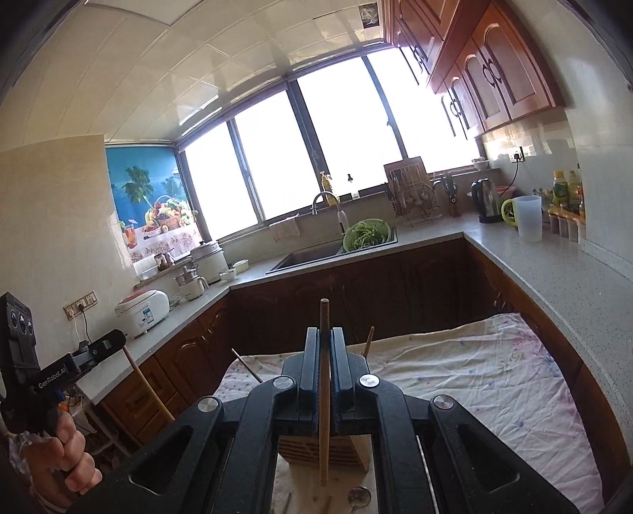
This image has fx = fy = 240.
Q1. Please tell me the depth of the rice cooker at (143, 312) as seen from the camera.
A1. 1.08 metres

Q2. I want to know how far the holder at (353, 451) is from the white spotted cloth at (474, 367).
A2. 0.30 metres

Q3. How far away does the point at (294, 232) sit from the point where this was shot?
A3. 1.86 metres

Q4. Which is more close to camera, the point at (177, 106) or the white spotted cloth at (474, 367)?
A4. The white spotted cloth at (474, 367)

